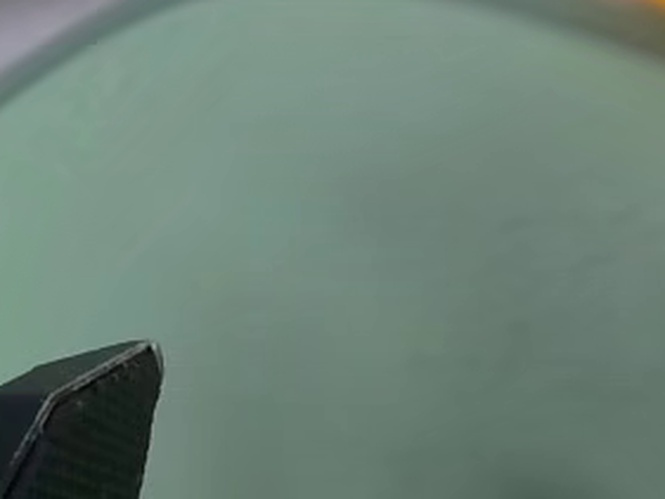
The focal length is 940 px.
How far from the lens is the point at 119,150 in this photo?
0.785 feet

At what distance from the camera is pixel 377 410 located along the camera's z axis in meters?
0.17

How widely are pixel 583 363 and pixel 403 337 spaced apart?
0.112ft

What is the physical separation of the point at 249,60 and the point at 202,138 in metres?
0.03

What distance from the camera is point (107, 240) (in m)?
0.22

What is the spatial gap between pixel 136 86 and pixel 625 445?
16.6cm

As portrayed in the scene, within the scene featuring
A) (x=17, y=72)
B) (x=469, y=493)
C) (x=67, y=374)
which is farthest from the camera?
(x=17, y=72)

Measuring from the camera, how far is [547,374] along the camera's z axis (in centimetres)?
16.1

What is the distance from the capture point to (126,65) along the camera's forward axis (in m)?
0.27

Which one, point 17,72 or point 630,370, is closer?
point 630,370

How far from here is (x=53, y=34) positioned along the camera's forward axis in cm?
29.4

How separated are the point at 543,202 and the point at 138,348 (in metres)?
0.11

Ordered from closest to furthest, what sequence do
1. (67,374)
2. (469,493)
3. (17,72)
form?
(67,374) < (469,493) < (17,72)

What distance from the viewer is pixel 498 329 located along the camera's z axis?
171 millimetres

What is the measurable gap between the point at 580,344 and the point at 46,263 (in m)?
0.12

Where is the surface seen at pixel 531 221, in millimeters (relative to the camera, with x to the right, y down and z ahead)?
(40, -6, 186)

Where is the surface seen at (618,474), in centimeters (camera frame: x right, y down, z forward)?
(4.5, 3.5, 14.3)

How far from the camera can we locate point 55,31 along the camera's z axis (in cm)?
29.4

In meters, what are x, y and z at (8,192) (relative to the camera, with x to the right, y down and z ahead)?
(-0.081, -0.014, 0.241)

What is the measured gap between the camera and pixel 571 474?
14.6 cm

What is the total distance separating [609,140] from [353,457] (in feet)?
0.28

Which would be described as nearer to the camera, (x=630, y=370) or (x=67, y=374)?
(x=67, y=374)
